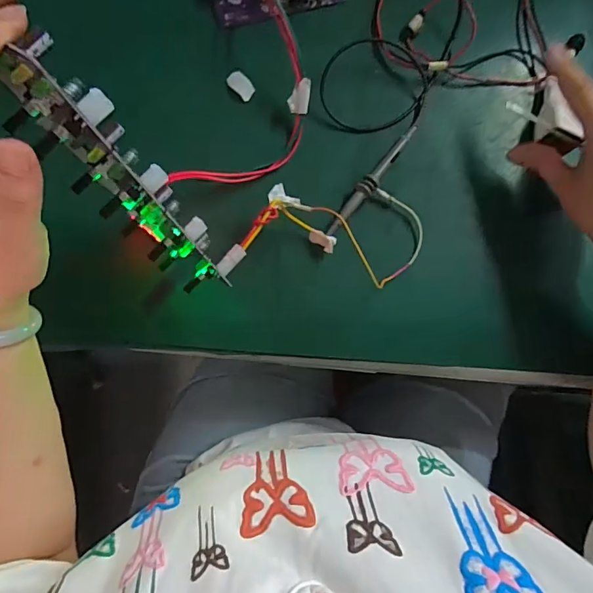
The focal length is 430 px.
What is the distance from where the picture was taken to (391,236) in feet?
1.286

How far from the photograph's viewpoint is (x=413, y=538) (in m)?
0.228

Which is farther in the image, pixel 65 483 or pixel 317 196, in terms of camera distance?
pixel 317 196

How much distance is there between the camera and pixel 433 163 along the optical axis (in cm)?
41.0

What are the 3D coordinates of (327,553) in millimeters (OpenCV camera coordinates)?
(15, 130, 217)

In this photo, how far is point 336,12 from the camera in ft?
1.322

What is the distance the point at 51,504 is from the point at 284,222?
0.901 feet

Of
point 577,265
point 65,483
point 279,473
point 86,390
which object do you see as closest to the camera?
point 279,473

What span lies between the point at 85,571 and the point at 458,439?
1.510ft

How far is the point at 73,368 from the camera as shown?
100.1 centimetres

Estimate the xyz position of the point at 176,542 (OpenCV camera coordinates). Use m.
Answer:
(-0.063, 0.129, 0.225)

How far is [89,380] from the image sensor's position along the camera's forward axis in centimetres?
103.1

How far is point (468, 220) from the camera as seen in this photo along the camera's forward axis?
39.7 centimetres

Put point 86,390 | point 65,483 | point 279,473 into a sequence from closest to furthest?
point 279,473 → point 65,483 → point 86,390

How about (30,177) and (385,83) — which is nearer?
(30,177)

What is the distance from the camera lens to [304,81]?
0.369 meters

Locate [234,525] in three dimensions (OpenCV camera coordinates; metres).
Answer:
(-0.034, 0.124, 0.232)

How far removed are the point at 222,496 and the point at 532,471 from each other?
0.676 m

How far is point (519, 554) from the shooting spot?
220 millimetres

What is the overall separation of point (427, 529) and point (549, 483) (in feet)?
1.985

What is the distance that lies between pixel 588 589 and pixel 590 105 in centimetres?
30.9

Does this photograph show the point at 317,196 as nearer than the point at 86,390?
Yes

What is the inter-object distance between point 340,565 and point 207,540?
0.227 ft
